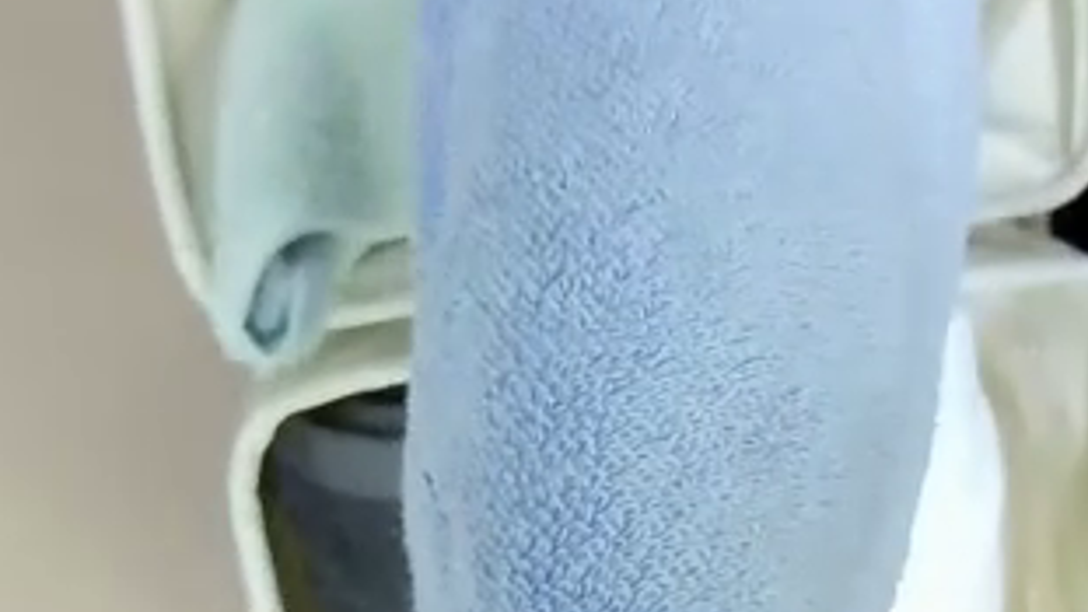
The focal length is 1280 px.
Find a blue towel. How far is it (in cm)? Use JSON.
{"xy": [704, 1], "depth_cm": 12.8}
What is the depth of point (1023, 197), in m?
0.38
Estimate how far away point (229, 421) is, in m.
0.47
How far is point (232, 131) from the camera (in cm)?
27.0
